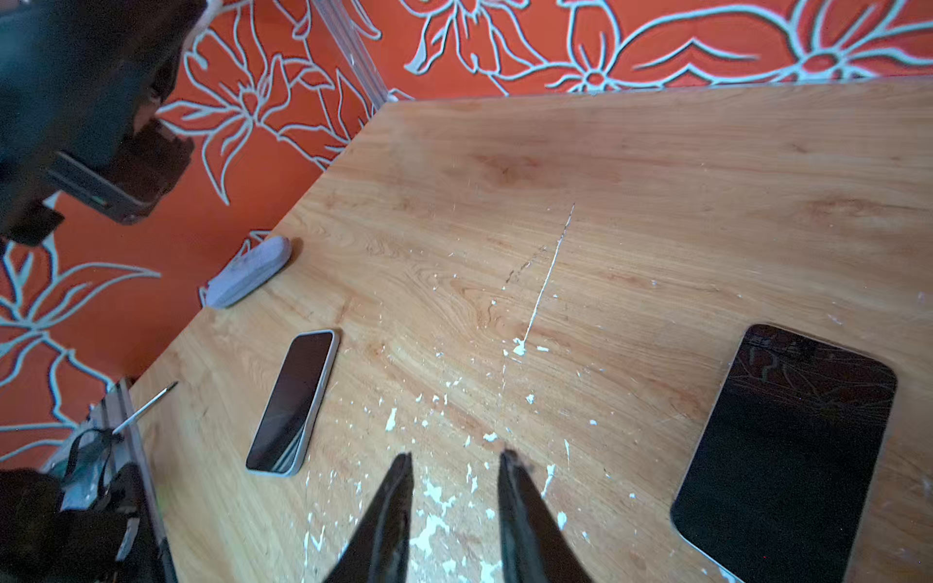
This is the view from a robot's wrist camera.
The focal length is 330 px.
To bring the tool in line with the phone located at <783, 455>, nudge it right.
